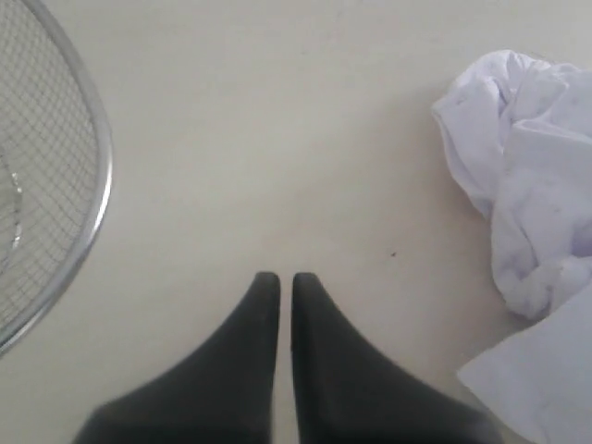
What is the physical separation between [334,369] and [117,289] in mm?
188

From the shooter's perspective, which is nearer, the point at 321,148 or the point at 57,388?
the point at 57,388

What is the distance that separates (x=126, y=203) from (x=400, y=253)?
161 millimetres

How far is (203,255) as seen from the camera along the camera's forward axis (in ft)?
0.812

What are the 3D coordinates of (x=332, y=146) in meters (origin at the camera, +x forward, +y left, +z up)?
(0.305, -0.026, 0.037)

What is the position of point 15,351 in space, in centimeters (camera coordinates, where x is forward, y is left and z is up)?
(20.7, 12.5, -6.8)

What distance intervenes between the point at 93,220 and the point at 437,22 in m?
0.342

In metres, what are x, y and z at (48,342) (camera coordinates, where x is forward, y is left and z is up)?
(0.211, 0.113, -0.065)

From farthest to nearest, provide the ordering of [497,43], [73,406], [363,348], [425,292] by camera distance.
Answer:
[497,43] → [425,292] → [73,406] → [363,348]

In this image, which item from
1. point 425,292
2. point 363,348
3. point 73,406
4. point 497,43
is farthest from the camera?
point 497,43

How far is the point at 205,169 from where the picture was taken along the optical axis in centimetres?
27.5

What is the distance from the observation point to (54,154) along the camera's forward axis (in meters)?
0.258

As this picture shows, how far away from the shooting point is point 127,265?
0.236 metres

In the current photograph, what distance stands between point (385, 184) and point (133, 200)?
156mm

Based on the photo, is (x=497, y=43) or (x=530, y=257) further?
(x=497, y=43)

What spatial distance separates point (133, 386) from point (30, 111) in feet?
0.557

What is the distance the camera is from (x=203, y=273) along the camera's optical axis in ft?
0.795

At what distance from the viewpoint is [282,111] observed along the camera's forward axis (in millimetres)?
311

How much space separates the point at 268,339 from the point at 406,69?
1.050 feet

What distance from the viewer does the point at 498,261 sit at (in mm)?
280

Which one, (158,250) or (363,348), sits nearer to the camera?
(363,348)

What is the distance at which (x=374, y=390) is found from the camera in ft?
0.203

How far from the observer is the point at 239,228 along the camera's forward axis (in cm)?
26.0
